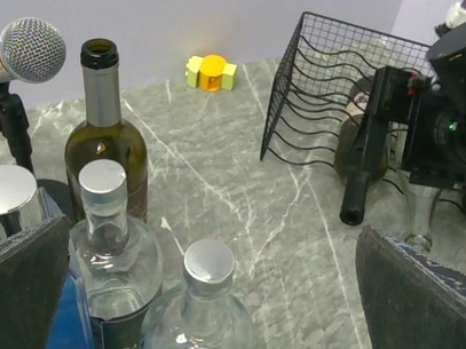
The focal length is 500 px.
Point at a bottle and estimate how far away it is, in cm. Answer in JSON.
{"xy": [198, 327], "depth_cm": 35.2}
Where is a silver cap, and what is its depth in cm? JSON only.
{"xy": [207, 259], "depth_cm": 31.5}
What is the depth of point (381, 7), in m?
0.993
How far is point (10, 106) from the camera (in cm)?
47.6
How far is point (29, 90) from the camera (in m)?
0.740
